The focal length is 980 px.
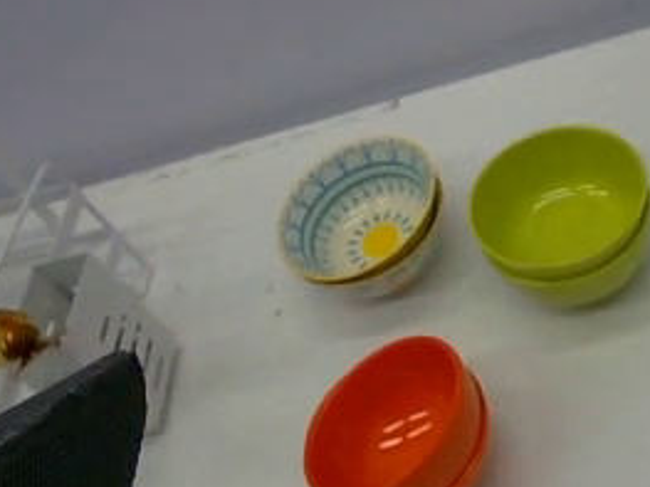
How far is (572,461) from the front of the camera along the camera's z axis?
1.815 feet

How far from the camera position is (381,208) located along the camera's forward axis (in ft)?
2.35

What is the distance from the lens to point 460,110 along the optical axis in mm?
791

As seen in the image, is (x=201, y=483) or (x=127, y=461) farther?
(x=201, y=483)

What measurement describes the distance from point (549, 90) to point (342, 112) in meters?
0.20

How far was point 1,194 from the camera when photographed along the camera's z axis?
39.04 inches

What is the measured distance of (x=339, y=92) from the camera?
0.86 meters

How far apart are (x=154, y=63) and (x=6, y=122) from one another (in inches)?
6.35

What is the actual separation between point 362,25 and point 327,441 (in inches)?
14.65

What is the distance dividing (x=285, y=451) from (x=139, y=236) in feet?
0.96

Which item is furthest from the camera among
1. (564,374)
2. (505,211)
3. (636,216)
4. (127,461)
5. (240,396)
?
(240,396)

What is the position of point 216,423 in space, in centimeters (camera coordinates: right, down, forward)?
(-7.4, 12.6, 69.4)

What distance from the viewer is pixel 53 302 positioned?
69.3cm

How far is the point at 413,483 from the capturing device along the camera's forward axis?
0.52m

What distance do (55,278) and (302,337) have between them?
175mm

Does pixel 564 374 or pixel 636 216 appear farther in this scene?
pixel 564 374

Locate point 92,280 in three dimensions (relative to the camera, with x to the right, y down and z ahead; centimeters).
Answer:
(-15.3, 2.5, 67.1)

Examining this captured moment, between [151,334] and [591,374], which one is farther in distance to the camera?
[151,334]

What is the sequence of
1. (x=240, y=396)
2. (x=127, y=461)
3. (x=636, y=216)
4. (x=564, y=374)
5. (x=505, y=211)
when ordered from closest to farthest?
1. (x=127, y=461)
2. (x=636, y=216)
3. (x=564, y=374)
4. (x=505, y=211)
5. (x=240, y=396)

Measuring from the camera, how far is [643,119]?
2.283 ft

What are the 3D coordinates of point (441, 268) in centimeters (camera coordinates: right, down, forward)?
(8.4, 1.8, 69.1)

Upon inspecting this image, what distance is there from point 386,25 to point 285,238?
0.733 ft

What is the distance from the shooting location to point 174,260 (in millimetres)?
829
